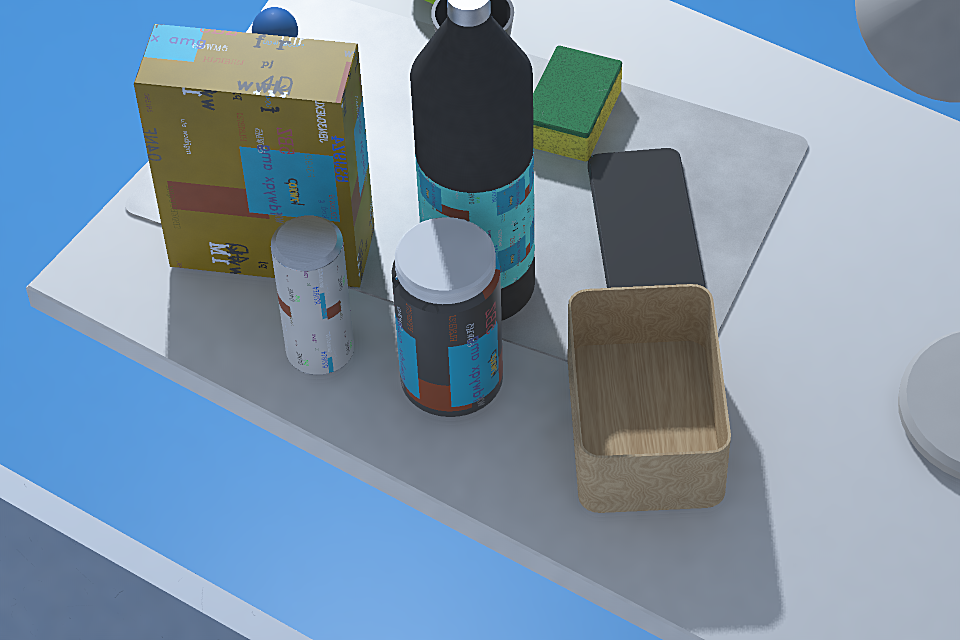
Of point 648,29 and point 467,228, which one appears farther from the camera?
point 648,29

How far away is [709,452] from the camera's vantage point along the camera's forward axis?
5.524 ft

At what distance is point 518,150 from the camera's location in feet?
5.625

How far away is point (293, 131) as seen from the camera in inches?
68.63

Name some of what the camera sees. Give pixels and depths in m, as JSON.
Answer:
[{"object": "box", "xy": [253, 144], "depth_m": 1.762}, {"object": "bin", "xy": [647, 398], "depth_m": 1.798}]

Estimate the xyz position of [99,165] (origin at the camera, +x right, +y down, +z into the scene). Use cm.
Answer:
(-51.8, -21.0, 322.7)

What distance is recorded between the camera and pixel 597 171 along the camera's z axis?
1936 millimetres

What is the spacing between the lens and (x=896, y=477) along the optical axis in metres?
1.754

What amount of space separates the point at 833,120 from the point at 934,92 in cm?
39.5

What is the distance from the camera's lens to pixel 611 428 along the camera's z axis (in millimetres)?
1781

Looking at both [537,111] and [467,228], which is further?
[537,111]

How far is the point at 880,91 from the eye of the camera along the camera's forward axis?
6.558ft

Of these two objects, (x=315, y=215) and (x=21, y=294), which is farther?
(x=21, y=294)

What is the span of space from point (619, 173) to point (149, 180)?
38.6 centimetres

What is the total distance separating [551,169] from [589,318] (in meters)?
0.191

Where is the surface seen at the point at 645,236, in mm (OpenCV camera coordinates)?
(132, -67, 1891)

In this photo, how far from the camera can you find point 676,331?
1821 mm

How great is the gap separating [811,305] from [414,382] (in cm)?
32.5
